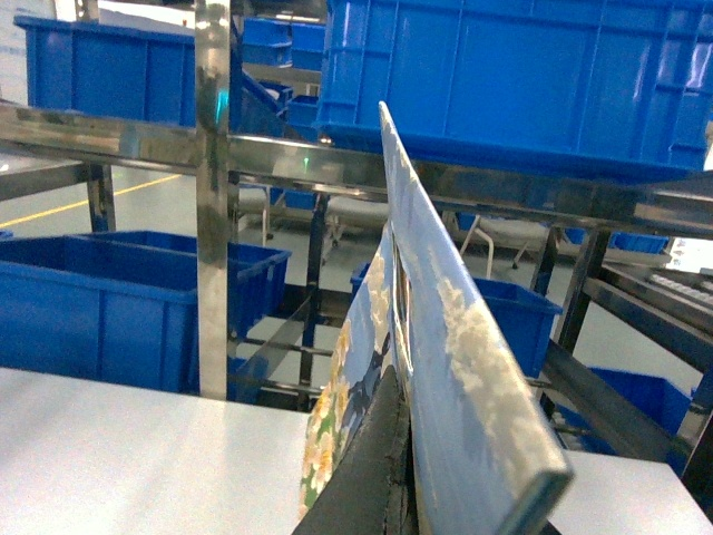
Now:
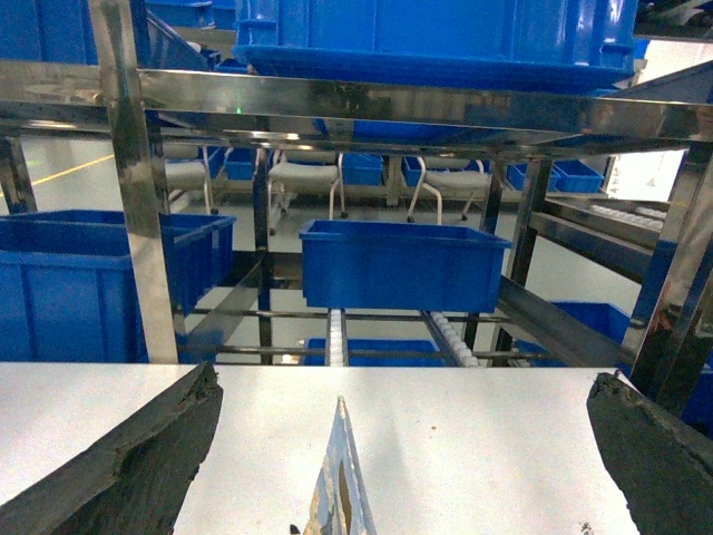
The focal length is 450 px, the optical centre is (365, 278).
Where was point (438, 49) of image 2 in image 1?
[506, 137]
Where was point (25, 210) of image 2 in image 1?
[105, 225]
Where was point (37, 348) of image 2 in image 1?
[102, 366]
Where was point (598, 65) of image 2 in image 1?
[668, 162]
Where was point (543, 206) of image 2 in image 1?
[598, 273]
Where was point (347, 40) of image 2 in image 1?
[419, 123]
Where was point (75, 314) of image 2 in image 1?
[139, 340]
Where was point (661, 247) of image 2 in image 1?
out of view
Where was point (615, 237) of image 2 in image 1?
[674, 317]
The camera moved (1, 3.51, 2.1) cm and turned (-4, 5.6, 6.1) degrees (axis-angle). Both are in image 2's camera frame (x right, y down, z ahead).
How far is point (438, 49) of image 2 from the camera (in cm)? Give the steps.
Same point in image 1: (506, 137)
Lens distortion: small
Corrected for the turn = (506, 137) rotated by (4, -5.6, -6.1) degrees = (445, 94)
Disparity in y = 94 - 49 = 45 px
Pixels from centre = 94 - 278 = -184 px
Depth = (focal length · move down - pixels from centre · move ahead) / disparity = (450 · 3.51 - (-184) · 2.1) / 45 = (1579.5 - (-386.4)) / 45 = 1965.9 / 45 = 43.7 cm
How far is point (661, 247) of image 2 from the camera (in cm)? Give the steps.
Same point in image 1: out of view, so can't triangulate
Depth by eye ≈ 60.1 cm
